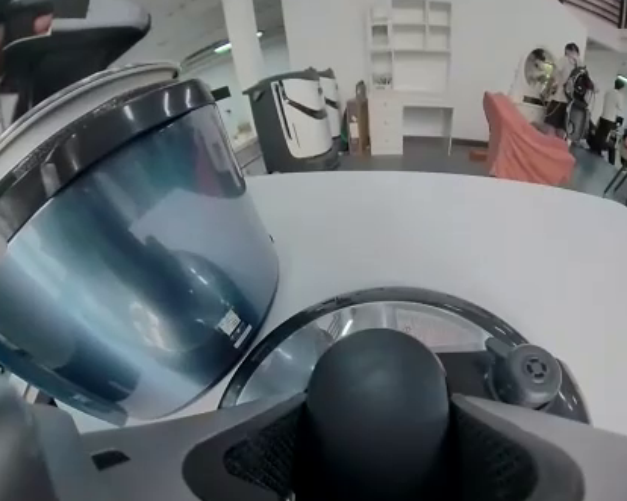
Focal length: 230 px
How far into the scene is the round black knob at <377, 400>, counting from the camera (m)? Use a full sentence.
From where the picture was taken, the round black knob at <377, 400> is about 0.066 m away.

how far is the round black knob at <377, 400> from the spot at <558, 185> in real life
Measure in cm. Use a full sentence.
The distance of the spot at <558, 185> from the round black knob at <377, 400> is about 183.5 cm.

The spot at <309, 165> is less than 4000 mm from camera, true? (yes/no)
Yes

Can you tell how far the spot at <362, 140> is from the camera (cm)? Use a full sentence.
In camera coordinates, the spot at <362, 140> has a depth of 284.7 cm.

